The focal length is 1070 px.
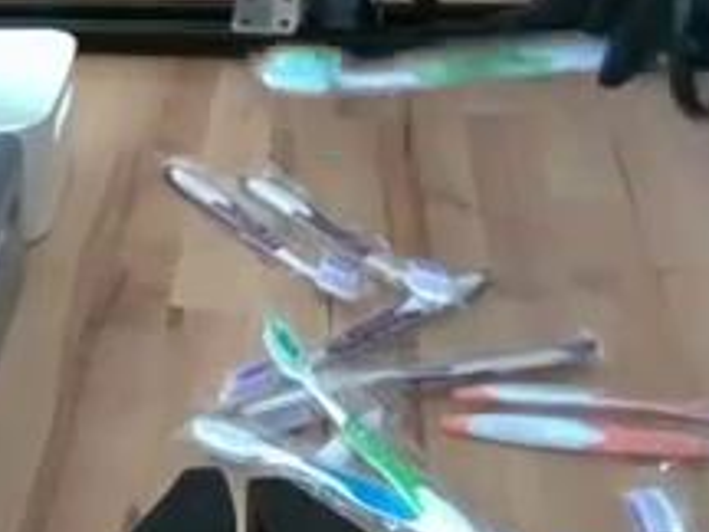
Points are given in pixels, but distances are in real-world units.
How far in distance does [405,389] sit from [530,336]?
0.268 feet

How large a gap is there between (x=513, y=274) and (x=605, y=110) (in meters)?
0.22

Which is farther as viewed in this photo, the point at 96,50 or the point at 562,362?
the point at 96,50

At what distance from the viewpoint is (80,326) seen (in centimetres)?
54.2

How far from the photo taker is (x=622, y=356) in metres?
0.56

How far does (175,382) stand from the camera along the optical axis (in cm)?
51.3

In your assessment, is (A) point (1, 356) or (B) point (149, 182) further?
(B) point (149, 182)

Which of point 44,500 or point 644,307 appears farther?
point 644,307

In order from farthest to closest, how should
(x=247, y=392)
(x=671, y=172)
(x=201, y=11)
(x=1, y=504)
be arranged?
(x=201, y=11), (x=671, y=172), (x=247, y=392), (x=1, y=504)

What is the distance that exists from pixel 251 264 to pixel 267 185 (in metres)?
0.08

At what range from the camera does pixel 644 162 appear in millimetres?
723

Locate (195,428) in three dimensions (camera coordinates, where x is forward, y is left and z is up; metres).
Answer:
(0.478, 0.073, -0.074)

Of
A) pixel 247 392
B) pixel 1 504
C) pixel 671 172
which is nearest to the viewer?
pixel 1 504

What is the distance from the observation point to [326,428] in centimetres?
48.8

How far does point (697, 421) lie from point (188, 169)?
0.33m

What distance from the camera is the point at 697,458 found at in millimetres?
505

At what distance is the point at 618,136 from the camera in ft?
2.46

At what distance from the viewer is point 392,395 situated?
0.52 meters

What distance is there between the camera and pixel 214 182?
2.176 feet

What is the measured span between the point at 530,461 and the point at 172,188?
0.936 feet

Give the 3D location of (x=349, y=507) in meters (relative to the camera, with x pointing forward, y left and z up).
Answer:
(0.455, 0.003, -0.103)

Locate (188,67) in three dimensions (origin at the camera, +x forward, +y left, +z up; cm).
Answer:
(79.9, 12.6, 14.9)

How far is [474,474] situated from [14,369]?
0.741ft
